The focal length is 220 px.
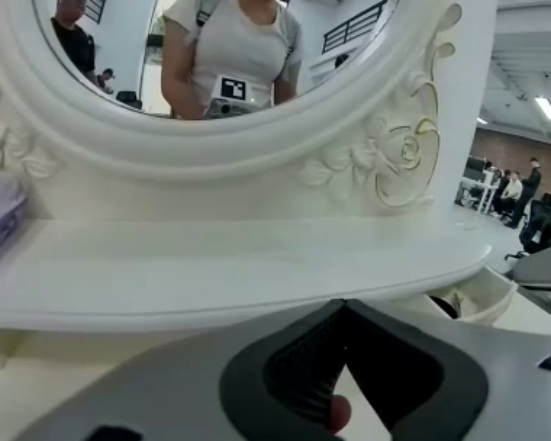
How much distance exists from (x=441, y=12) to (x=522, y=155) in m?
5.80

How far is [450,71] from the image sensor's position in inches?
8.40

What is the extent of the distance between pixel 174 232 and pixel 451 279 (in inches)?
10.56

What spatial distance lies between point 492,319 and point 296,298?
19.5cm

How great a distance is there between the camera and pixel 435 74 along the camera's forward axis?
7.59 inches

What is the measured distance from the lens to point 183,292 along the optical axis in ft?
0.47

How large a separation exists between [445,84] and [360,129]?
0.618ft

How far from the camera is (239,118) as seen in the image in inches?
7.22

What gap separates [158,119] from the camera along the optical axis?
0.17 metres

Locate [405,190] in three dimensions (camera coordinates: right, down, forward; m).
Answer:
(0.175, -0.039, 0.261)

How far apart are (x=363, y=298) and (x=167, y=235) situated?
0.18 m

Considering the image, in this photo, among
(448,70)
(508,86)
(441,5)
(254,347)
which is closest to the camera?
(254,347)

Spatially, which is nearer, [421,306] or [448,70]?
[421,306]

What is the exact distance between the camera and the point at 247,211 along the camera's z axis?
9.11 inches

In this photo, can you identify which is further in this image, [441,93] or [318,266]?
[441,93]

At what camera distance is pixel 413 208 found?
281 millimetres

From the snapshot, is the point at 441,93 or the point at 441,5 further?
the point at 441,93

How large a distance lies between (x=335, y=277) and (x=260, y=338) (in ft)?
0.32

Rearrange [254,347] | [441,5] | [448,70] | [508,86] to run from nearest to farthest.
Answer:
[254,347]
[441,5]
[448,70]
[508,86]

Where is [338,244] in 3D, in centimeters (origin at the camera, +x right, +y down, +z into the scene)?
(6.2, 2.5, 21.4)

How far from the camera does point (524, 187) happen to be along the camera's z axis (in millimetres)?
2553

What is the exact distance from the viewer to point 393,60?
0.17m

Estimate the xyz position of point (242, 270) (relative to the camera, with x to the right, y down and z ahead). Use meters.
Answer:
(-0.025, 0.037, 0.169)
